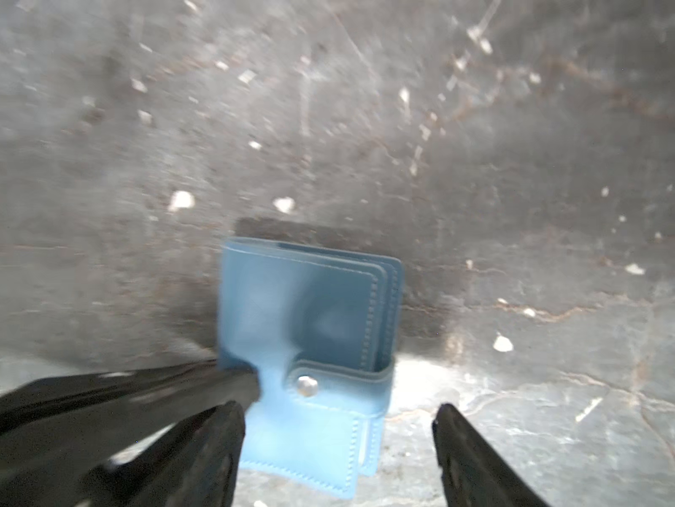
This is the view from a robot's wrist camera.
Up/down to aim the gripper at the holder seen at 303,307 (camera frame)	Up
the holder seen at 303,307 left or right of hand	Left
approach-axis distance from the gripper tips to the holder seen at 303,307	4 cm
